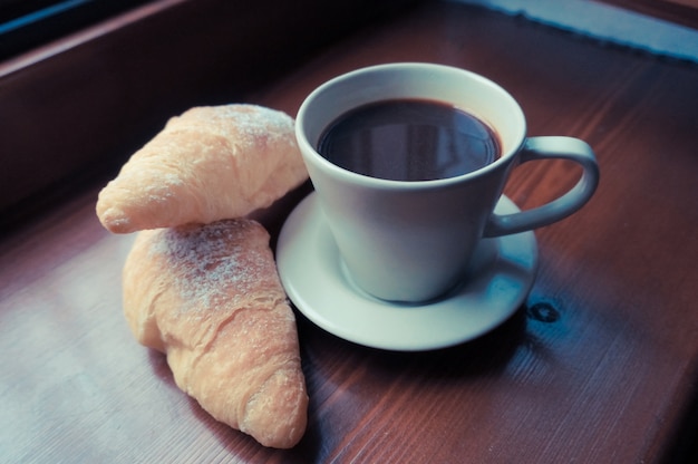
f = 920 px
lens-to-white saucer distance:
365mm
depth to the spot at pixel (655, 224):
421mm
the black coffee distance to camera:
395mm
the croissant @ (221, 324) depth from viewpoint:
356mm
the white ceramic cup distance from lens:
340mm
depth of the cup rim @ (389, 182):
333mm
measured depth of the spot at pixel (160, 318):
364mm
